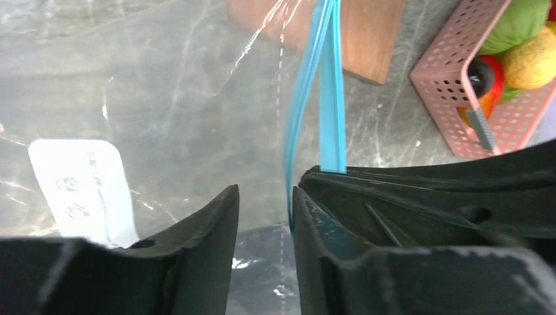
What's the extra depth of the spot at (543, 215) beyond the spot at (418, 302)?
Approximately 6.3cm.
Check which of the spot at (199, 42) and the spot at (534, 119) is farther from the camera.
The spot at (534, 119) is deeper.
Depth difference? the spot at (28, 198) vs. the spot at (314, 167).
7.4cm, approximately.
